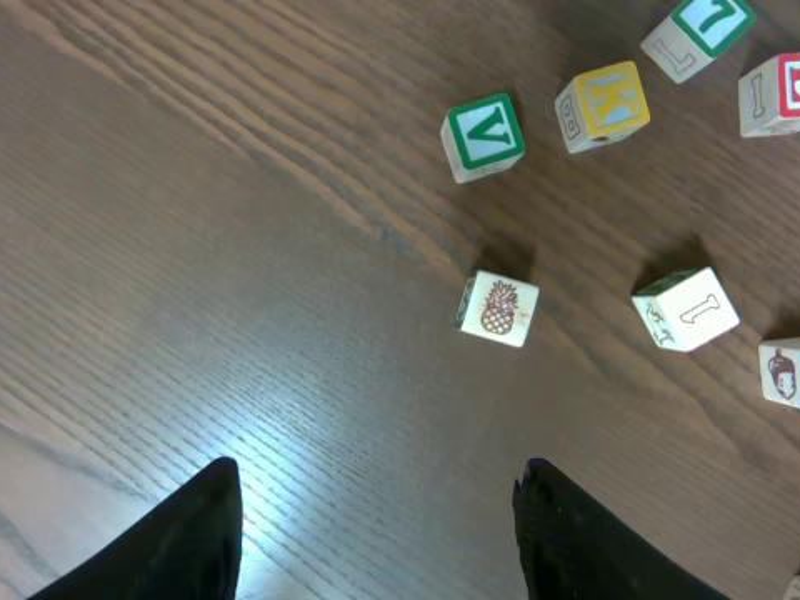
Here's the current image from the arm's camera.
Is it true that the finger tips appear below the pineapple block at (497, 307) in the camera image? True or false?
True.

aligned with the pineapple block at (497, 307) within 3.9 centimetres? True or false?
False

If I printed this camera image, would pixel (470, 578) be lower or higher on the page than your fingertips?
In the camera image, pixel (470, 578) appears lower than the fingertips.

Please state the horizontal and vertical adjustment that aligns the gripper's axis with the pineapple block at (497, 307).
Move the gripper 5.8 centimetres to the right and 4.1 centimetres down.

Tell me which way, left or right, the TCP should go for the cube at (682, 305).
I'd say right.

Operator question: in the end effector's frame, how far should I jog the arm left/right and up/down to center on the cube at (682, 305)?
The sideways and vertical offset from the gripper's axis to the cube at (682, 305) is 14.4 centimetres to the right and 4.0 centimetres down.

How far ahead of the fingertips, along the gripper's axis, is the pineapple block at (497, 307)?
15.4 centimetres.

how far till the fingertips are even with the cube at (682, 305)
I'd say 15.3 centimetres.

